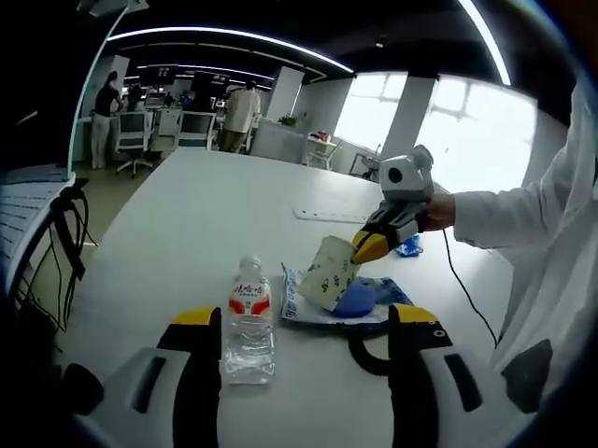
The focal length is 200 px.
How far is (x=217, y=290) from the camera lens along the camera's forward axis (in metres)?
0.249

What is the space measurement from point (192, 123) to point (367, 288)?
2.410 metres

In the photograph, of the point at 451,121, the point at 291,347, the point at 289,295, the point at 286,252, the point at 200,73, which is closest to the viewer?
the point at 291,347

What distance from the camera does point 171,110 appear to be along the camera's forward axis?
3.513 meters

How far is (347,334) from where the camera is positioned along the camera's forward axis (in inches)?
9.68

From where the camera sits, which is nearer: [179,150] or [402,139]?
[179,150]

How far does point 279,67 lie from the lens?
4.454 meters

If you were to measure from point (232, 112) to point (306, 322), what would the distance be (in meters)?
2.742

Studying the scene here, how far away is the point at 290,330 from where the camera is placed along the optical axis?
0.232 meters

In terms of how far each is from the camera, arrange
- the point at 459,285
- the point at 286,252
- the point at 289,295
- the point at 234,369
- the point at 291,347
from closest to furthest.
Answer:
the point at 234,369 → the point at 291,347 → the point at 289,295 → the point at 286,252 → the point at 459,285

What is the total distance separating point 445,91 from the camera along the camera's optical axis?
1902 mm

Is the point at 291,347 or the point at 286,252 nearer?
the point at 291,347

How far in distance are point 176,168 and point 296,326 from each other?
638 millimetres

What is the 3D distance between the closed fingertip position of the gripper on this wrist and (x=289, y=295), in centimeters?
15.0

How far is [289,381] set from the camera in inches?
6.60

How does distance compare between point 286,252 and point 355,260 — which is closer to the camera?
point 355,260

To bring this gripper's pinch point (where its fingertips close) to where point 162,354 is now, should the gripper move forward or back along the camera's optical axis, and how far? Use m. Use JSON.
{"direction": "back", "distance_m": 0.073}

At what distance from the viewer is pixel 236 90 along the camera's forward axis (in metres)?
2.131

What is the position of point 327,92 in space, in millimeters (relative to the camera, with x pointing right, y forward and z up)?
(654, 4740, 3698)

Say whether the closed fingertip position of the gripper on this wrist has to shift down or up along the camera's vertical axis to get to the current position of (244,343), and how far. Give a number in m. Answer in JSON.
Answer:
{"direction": "down", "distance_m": 0.070}

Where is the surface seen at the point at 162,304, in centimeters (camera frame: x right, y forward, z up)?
(-18.7, 19.1, -10.8)

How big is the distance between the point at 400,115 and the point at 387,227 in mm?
3420

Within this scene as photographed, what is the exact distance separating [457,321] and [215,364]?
1.614ft

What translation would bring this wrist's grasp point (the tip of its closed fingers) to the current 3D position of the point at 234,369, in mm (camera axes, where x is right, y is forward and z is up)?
(-68, 23, -98)

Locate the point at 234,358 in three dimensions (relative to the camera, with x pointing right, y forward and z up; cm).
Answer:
(-6.9, 15.3, -13.7)

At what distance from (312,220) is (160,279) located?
1.297 feet

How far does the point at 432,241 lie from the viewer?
27.30 inches
